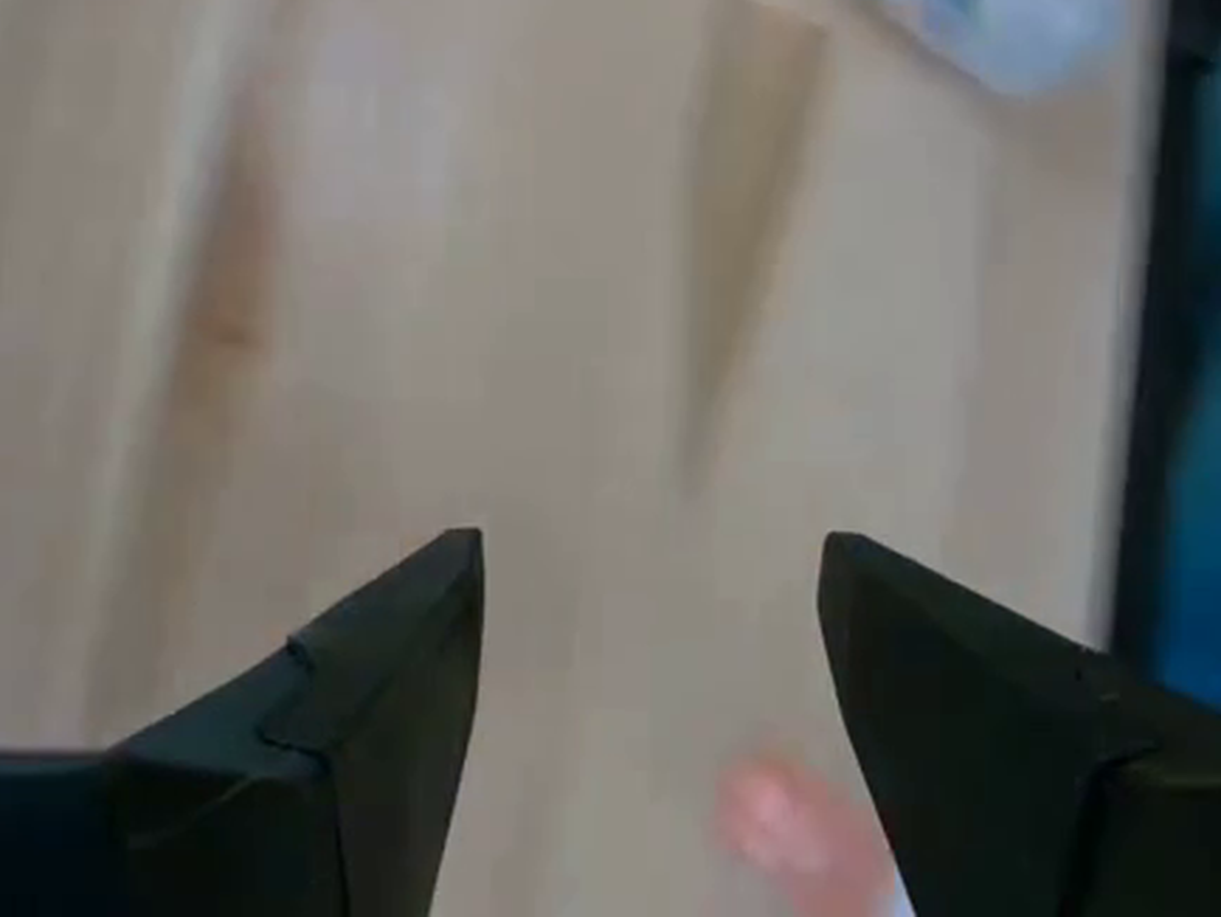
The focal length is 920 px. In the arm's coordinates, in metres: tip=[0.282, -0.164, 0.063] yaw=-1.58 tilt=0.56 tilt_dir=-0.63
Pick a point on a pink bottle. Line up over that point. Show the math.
Pink bottle: pixel (803, 819)
Spot straight below the gripper: (499, 548)
Error right in the picture ≈ 0.072 m
Error up in the picture ≈ -0.062 m
Picture right, in the arm's axes = (cos(yaw), sin(yaw)) = (cos(-1.58), sin(-1.58)) = (-0.009, -1.000)
Picture up, in the arm's axes = (-sin(yaw), cos(yaw)) = (1.000, -0.009)
Move = error right · picture right + error up · picture up = 0.072 · (-0.009, -1.000) + (-0.062) · (1.000, -0.009) = (-0.063, -0.071) m
New position = tip + move = (0.282, -0.164) + (-0.063, -0.071) = (0.219, -0.235) m
Distance to move = √((-0.063)² + (-0.071)²) = 0.095 m
Lined up to begin with (within 0.02 m)? 0.095 ≥ 0.02, so no
